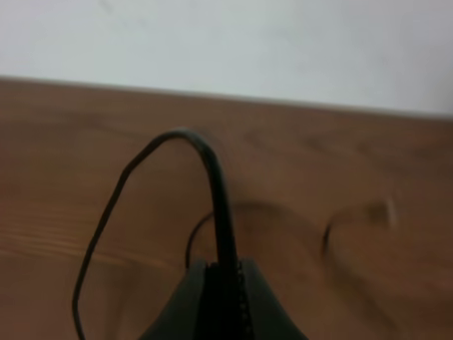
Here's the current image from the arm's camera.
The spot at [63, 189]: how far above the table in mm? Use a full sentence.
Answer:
The spot at [63, 189] is 0 millimeters above the table.
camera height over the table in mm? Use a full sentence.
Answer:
The camera is 425 millimeters above the table.
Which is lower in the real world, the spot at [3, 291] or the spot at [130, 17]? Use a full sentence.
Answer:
Of the spot at [3, 291] and the spot at [130, 17], the spot at [3, 291] is lower.
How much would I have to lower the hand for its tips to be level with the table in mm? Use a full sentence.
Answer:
The tool tip's height over the table is 329 millimeters.
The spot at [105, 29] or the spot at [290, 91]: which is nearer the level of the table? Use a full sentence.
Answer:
Of the spot at [105, 29] and the spot at [290, 91], the spot at [290, 91] is lower.
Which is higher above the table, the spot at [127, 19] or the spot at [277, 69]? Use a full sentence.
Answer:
The one that's higher is the spot at [127, 19].
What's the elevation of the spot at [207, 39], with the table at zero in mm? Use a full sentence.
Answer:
Measured up from the table, the spot at [207, 39] is at 113 millimeters.
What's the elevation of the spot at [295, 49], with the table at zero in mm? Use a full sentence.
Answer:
Relative to the table, the height of the spot at [295, 49] is 109 millimeters.
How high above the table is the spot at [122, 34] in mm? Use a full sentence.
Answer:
The spot at [122, 34] is 110 millimeters above the table.
